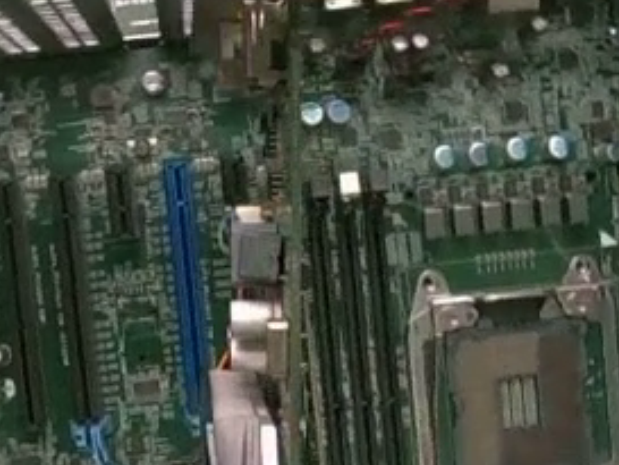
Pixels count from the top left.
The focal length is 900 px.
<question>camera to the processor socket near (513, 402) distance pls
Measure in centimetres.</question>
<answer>33.8 centimetres</answer>
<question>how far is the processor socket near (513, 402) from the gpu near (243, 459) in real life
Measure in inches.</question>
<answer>8.5 inches</answer>
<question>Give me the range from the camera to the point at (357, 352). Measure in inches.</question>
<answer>12.9 inches</answer>
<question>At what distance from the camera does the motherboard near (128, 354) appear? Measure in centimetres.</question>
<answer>31.9 centimetres</answer>
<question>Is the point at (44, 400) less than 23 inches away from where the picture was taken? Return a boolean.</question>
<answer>true</answer>
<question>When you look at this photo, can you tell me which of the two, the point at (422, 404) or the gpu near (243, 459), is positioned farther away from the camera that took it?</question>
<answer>the point at (422, 404)</answer>
